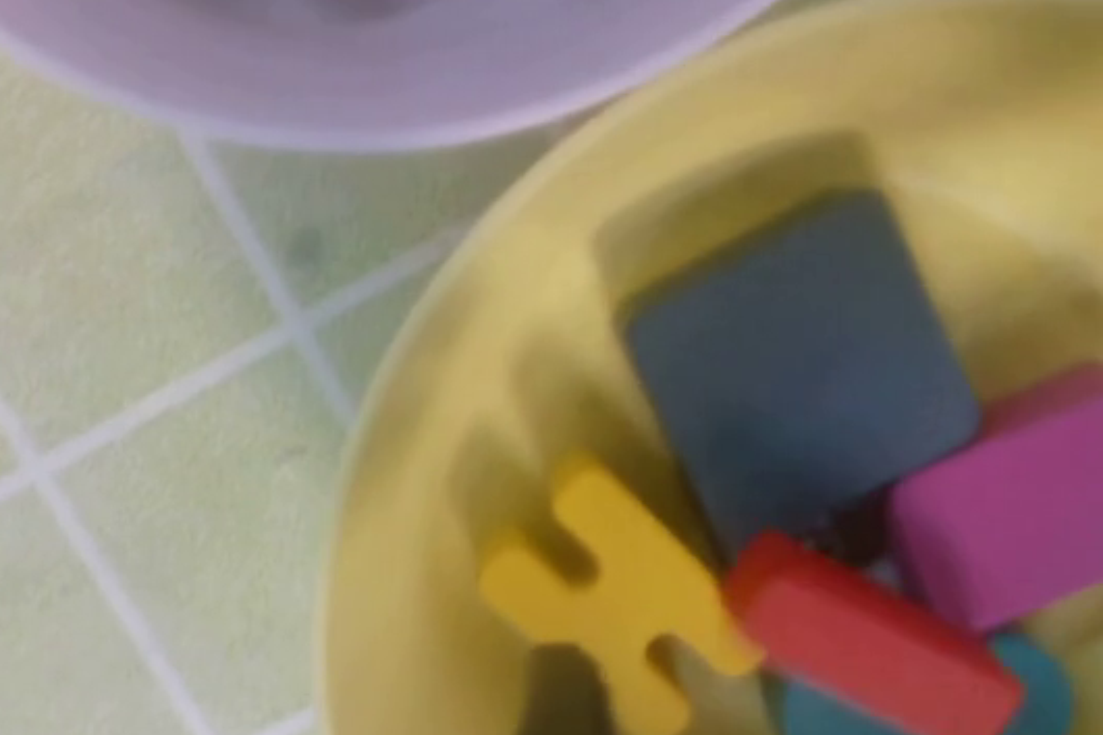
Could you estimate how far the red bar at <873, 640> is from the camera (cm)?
14 cm from the camera.
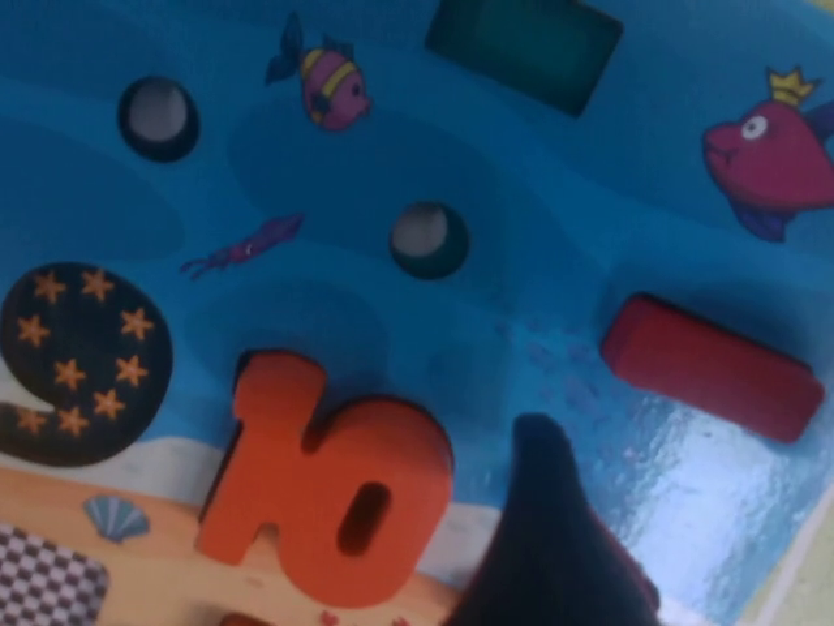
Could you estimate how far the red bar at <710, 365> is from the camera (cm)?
13 cm from the camera.
